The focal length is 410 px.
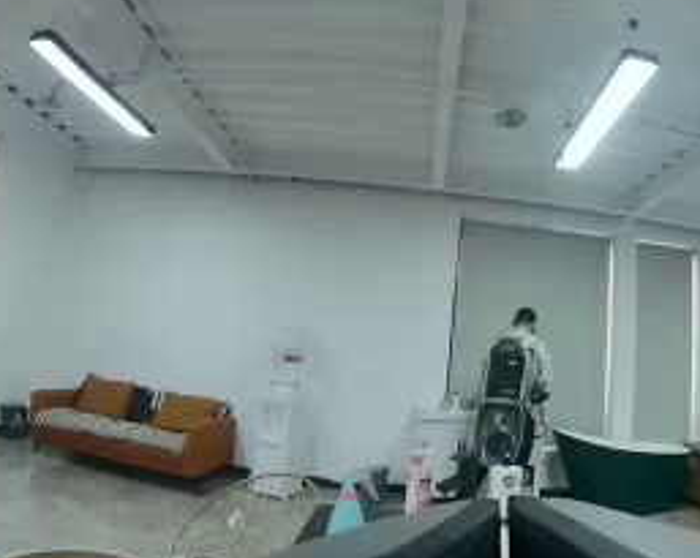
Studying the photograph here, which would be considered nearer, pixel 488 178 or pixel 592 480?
pixel 592 480

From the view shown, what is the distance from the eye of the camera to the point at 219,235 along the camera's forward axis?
3.96 metres

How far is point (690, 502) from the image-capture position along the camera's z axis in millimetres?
2426

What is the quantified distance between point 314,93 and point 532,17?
1.58 m

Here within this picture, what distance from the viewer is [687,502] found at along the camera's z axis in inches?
95.93

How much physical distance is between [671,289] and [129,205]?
18.089ft

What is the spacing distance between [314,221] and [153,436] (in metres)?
2.21

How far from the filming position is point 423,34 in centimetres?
202.4

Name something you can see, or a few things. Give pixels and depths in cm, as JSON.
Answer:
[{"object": "spray bottle", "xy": [350, 507], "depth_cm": 79.3}]

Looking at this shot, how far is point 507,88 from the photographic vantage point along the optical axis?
2271mm

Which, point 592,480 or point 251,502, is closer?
point 592,480

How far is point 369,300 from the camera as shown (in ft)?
11.88

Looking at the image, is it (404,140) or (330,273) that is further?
(330,273)

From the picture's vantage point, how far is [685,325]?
312.3cm

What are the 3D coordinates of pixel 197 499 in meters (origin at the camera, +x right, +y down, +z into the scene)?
(-1.198, 1.581, 2.925)

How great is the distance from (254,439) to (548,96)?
353.9 cm

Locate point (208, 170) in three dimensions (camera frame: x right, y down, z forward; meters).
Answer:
(-1.347, -1.000, 3.942)

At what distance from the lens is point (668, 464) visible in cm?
238.7
